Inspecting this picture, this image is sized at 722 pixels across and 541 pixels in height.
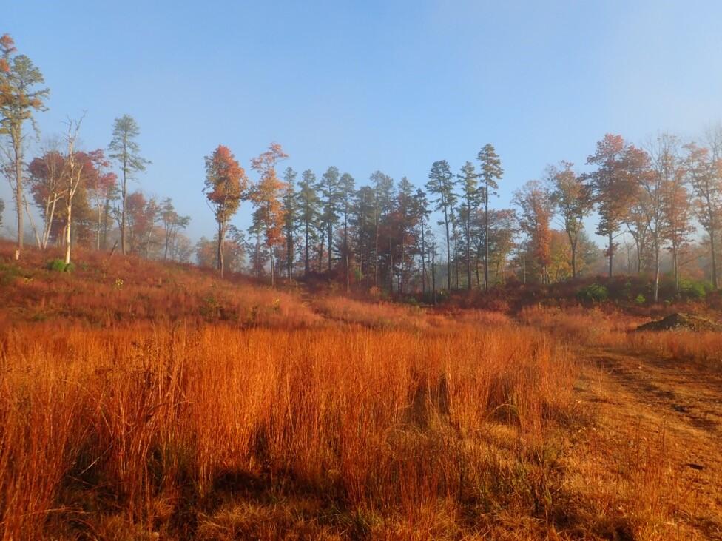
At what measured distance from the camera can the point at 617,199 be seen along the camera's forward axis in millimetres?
28750

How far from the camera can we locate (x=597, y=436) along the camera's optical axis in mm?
4059

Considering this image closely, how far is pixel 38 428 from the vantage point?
248 centimetres

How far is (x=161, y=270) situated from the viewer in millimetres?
25344

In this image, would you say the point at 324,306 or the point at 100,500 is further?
the point at 324,306

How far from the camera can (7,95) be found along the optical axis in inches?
908

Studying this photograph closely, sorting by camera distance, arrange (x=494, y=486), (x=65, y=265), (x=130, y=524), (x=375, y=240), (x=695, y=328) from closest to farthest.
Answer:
(x=130, y=524), (x=494, y=486), (x=695, y=328), (x=65, y=265), (x=375, y=240)

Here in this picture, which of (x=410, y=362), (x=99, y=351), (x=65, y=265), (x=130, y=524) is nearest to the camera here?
(x=130, y=524)

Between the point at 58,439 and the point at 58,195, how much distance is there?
1075 inches

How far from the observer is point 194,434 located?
314 centimetres

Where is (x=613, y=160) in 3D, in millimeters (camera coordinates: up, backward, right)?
(9099, -28891, 20854)

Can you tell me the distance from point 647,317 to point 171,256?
6720cm

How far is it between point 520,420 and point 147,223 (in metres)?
58.3

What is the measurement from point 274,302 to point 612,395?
640 inches

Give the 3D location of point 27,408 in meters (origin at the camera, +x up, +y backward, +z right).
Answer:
(-1.05, -2.66, -2.54)

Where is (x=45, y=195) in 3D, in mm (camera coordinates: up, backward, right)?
(7252, -33969, -30623)

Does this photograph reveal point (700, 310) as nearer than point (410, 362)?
No

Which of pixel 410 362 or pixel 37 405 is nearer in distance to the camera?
pixel 37 405

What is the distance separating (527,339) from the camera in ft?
29.5

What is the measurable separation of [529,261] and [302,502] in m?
45.2

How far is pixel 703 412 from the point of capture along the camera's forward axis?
199 inches

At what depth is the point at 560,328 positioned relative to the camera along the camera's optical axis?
49.7 feet

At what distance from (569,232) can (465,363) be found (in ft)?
109
